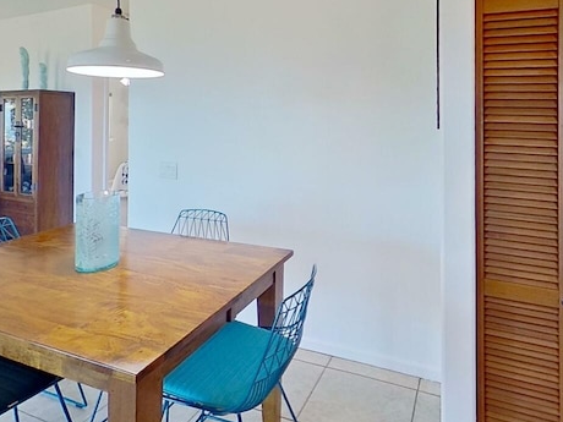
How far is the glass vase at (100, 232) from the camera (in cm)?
161.7
